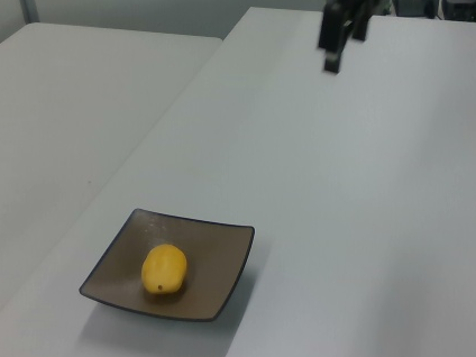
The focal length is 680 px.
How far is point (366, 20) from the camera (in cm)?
93.5
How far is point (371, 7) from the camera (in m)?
0.896
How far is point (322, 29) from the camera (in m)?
0.843
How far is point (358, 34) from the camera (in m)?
0.954
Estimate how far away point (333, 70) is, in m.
0.896
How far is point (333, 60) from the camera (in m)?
0.880
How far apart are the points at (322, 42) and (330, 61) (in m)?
0.037
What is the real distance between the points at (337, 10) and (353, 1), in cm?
3.2
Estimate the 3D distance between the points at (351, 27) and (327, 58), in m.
0.051
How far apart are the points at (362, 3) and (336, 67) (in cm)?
8.7
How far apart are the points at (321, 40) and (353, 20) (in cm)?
4.9
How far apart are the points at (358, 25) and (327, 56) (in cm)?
10.0
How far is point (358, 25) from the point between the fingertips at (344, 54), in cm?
4.9
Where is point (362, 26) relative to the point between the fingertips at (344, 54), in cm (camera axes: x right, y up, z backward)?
2.6, 4.0, -0.9
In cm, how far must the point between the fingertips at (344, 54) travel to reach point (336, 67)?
5.1
